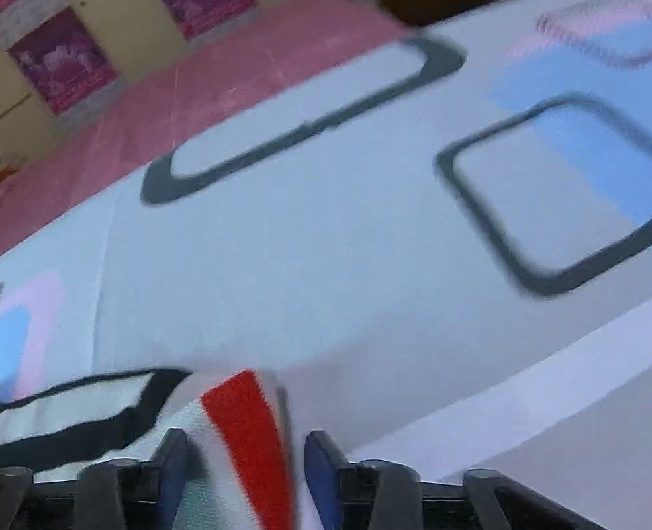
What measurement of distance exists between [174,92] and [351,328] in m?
1.38

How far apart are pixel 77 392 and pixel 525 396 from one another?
0.19 meters

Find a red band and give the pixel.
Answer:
(247, 448)

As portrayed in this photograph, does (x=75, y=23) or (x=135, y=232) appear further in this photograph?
(x=75, y=23)

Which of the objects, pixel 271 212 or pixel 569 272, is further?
pixel 271 212

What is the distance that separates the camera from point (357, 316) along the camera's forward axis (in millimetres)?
198

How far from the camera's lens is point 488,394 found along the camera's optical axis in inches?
6.08

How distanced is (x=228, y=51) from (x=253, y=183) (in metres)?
1.34

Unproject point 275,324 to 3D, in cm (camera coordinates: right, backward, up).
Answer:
(-2.1, -21.0, -2.5)

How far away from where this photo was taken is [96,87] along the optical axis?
6.945 feet

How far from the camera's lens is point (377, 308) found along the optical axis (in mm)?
198

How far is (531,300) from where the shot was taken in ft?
0.57

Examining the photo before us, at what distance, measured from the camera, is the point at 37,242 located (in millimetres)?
383

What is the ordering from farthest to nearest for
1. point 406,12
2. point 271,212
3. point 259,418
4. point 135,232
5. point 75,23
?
1. point 406,12
2. point 75,23
3. point 135,232
4. point 271,212
5. point 259,418

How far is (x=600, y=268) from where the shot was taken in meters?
0.17

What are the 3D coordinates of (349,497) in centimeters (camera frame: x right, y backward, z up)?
(0.6, -8.9, -4.5)

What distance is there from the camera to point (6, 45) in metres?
1.83

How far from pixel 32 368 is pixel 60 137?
2349 millimetres
